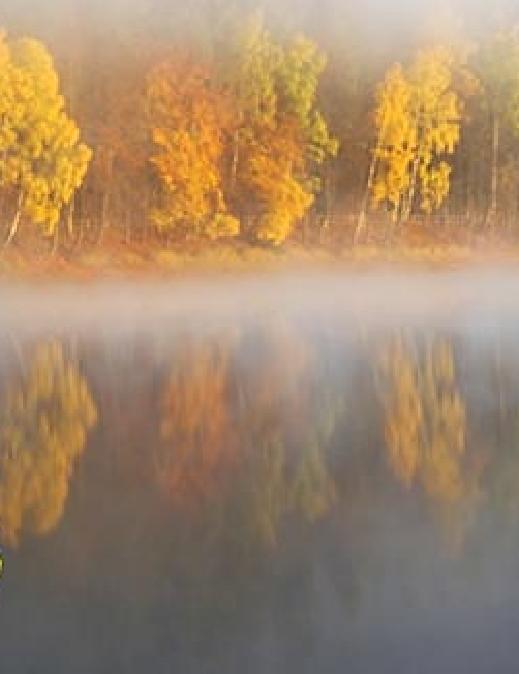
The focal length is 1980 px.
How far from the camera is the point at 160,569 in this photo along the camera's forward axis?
1509cm

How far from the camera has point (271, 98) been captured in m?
74.2

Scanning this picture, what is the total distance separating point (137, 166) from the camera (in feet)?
223

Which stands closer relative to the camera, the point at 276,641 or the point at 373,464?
the point at 276,641

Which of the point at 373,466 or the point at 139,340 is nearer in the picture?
the point at 373,466

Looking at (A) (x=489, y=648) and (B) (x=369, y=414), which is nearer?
(A) (x=489, y=648)

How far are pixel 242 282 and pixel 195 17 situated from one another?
1733 cm

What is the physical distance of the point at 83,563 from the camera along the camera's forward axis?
49.8 ft

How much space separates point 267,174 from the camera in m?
69.6

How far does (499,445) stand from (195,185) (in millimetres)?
43620

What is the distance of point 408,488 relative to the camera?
20.0 m

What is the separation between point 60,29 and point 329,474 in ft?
191

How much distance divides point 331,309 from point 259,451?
34.2 meters

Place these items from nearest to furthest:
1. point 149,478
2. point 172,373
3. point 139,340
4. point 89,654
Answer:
1. point 89,654
2. point 149,478
3. point 172,373
4. point 139,340

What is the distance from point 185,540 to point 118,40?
6251 centimetres

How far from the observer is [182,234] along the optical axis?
65522mm

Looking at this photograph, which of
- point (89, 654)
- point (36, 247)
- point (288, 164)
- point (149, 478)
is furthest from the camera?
point (288, 164)

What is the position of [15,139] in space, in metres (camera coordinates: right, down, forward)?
(-7.42, -6.01, 60.09)

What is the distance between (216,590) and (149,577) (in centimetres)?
69

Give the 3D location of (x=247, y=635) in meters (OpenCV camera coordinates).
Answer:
(-0.08, 1.85, 12.22)

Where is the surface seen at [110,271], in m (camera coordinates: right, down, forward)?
(-4.69, -2.05, 62.26)

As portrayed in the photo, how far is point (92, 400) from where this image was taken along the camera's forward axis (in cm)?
2910

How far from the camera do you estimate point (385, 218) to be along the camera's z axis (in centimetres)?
7826
